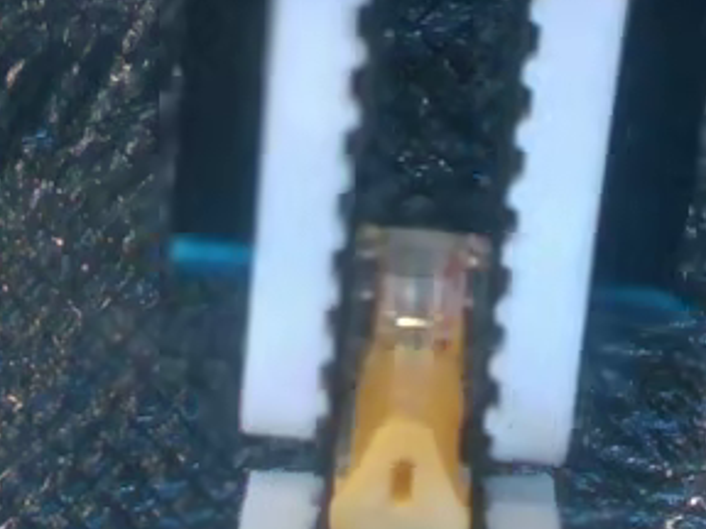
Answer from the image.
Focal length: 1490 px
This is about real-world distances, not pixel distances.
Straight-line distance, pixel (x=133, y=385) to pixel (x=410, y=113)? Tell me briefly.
Best guess: 9.7 centimeters.
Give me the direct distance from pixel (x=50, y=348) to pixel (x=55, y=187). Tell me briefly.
About 4.1 centimeters.
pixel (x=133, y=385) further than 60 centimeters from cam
No.
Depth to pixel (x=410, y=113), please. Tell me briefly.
About 36.0 centimeters.
